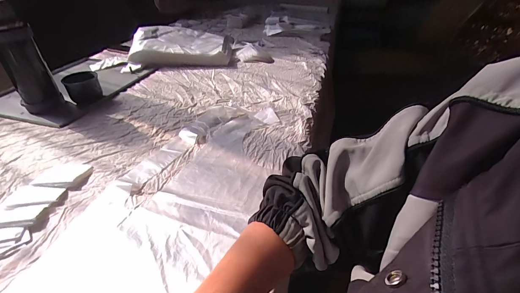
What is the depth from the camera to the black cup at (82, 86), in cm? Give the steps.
Edges: (63, 85), (97, 74)
Physical span across the view ≈ 10.4 cm
Apparent span = √((97 - 63)² + (85 - 74)²) = 36 px
Focal length ≈ 270 px
Depth = focal length × physical span / apparent span = 270 × 10.4 / 36 = 78.0 cm
